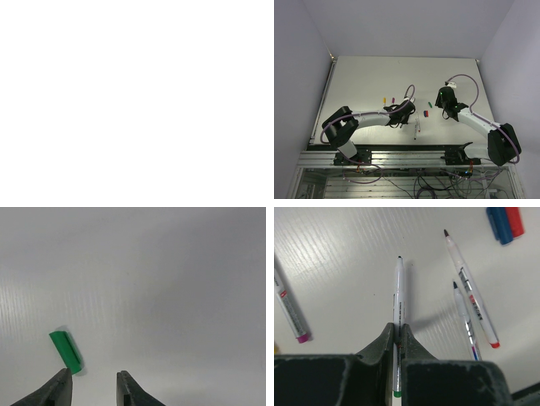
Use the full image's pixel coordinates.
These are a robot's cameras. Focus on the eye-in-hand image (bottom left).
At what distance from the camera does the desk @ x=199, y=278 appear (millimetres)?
Maybe 220 millimetres.
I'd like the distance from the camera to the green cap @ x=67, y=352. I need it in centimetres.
22.8 centimetres.
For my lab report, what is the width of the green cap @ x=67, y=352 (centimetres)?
The green cap @ x=67, y=352: about 1.5 centimetres.
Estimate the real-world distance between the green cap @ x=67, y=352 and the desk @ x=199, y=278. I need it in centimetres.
The distance is about 12.9 centimetres.
